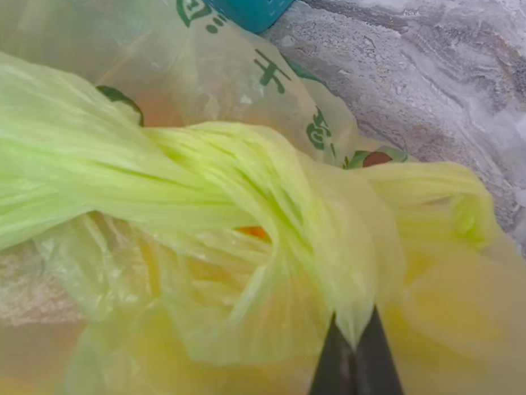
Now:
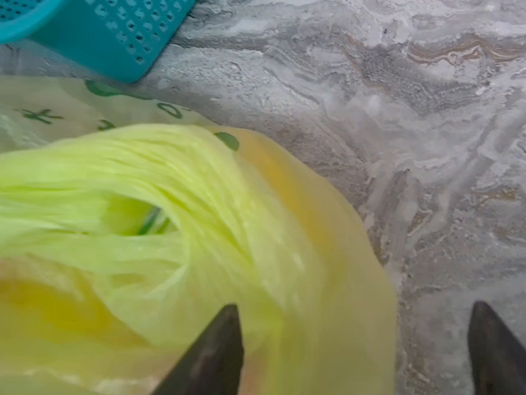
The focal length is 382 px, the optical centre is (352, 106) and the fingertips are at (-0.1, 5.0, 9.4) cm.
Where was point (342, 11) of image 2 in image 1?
[494, 9]
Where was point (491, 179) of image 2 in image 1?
out of view
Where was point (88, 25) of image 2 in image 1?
out of view
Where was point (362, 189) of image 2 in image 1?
[509, 215]
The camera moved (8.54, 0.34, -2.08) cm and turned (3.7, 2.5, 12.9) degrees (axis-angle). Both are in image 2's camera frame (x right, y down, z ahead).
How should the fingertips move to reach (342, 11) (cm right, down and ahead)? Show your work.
In image 1: (494, 9)
Lens distortion: small
Without the rotation = (494, 9) rotated by (-3.7, -2.5, -12.9) degrees = (452, 9)
Shift in x = 452 - 342 = 110 px
Pixels from centre = 452 - 352 = 100 px
Depth = (focal length * move right - pixels from centre * move ahead) / shift = (382 * 8.54 - 100 * (-2.08)) / 110 = (3262.28 - (-208)) / 110 = 3470.28 / 110 = 31.5 cm
Right of the camera: about -0.8 cm
Down from the camera: about -7.3 cm
Offset = (right, down, depth) - fingertips = (-0.8, -7.3, 31.5) - (-0.1, 5.0, 9.4) = (-0.7, -12.3, 22.1) cm
If I closed now, would that point be between the fingertips? no
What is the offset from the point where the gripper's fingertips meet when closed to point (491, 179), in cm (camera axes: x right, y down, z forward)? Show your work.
In image 1: out of view, so can't triangulate
Depth by eye: about 22.6 cm
Right of the camera: about 8.2 cm
Down from the camera: about 4.0 cm
Offset = (right, down, depth) - fingertips = (8.2, 4.0, 22.6) - (-0.1, 5.0, 9.4) = (8.3, -1.0, 13.2) cm
If I closed now, would that point be between the fingertips? no
